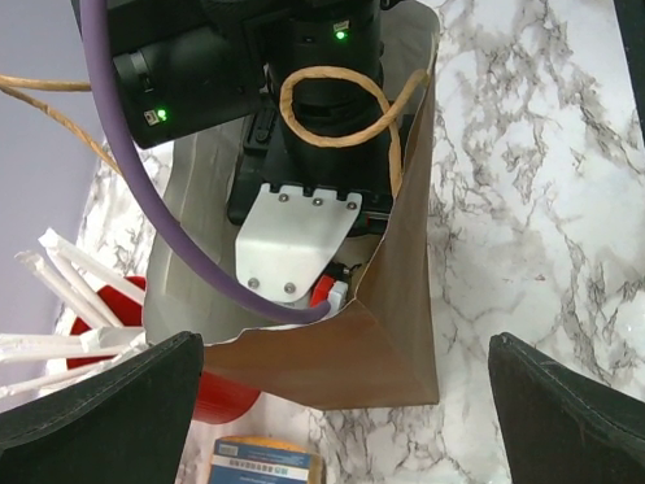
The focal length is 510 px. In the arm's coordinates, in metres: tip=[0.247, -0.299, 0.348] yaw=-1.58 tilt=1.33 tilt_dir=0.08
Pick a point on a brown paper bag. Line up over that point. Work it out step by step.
Brown paper bag: pixel (366, 357)
Going straight down, the gripper lands at: (493, 459)
Offset right in the image ≈ -0.044 m
Offset up in the image ≈ 0.042 m
Image right, in the arm's axes = (cos(yaw), sin(yaw)) = (cos(-1.58), sin(-1.58)) = (-0.009, -1.000)
Image up, in the arm's axes = (-sin(yaw), cos(yaw)) = (1.000, -0.009)
Move = offset right × image right + offset up × image up = -0.044 × (-0.009, -1.000) + 0.042 × (1.000, -0.009) = (0.042, 0.044) m
Goal = tip + move = (0.247, -0.299) + (0.042, 0.044) = (0.289, -0.255) m
Length of the move = √(0.042² + 0.044²) = 0.061 m
Lined up before the move (within 0.02 m)? 0.061 ≥ 0.02, so no
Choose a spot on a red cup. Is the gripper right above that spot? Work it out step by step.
Red cup: pixel (225, 400)
Going straight down, the gripper lands at: (493, 459)
Offset right in the image ≈ -0.239 m
Offset up in the image ≈ 0.058 m
Image right, in the arm's axes = (cos(yaw), sin(yaw)) = (cos(-1.58), sin(-1.58)) = (-0.009, -1.000)
Image up, in the arm's axes = (-sin(yaw), cos(yaw)) = (1.000, -0.009)
Move = offset right × image right + offset up × image up = -0.239 × (-0.009, -1.000) + 0.058 × (1.000, -0.009) = (0.060, 0.238) m
Goal = tip + move = (0.247, -0.299) + (0.060, 0.238) = (0.307, -0.061) m
Length of the move = √(0.060² + 0.238²) = 0.245 m
Lined up (within 0.02 m)? 0.245 ≥ 0.02, so no
